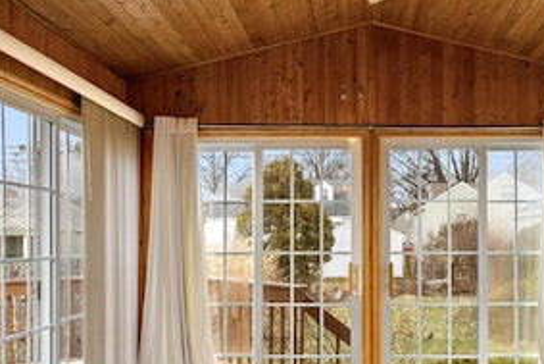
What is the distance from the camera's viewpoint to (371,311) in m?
5.18

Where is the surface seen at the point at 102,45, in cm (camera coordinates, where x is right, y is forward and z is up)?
(-101, 474, 82)

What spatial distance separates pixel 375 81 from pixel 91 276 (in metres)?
2.33

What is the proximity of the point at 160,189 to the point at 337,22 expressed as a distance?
166 cm

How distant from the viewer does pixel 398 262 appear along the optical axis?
5288 millimetres

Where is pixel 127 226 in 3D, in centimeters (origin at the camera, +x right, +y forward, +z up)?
(-97, 520, -31)

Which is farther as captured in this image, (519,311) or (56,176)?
(519,311)

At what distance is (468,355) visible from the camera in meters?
5.21

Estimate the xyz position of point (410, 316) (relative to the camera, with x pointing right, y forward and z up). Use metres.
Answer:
(1.00, 5.26, -0.98)

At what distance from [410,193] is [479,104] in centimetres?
79

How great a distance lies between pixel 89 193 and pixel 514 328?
3.06 metres

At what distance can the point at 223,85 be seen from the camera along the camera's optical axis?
5410 mm

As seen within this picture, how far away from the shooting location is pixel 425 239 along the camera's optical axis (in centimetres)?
530

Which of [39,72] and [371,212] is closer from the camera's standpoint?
[39,72]

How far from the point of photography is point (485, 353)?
5.19m

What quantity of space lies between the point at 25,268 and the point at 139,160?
1623mm

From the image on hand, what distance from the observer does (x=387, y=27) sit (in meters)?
5.28

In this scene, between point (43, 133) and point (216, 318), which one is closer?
point (43, 133)

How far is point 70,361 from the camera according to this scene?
446 centimetres

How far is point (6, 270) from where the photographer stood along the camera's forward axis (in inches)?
150

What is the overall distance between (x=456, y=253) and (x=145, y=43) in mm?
2555
